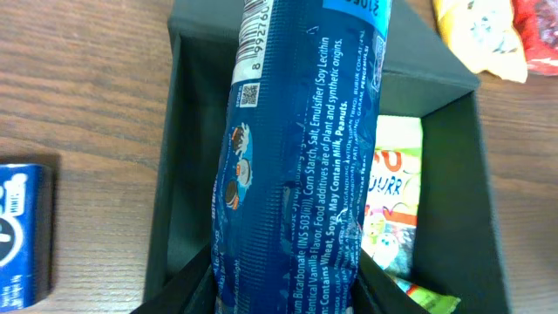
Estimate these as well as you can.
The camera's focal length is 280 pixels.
Is the blue packet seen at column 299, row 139 to the left or right of the blue Eclipse gum pack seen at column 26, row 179 in the image? right
The blue Eclipse gum pack is the goal; which way does the blue packet move relative to the camera: farther or closer? farther
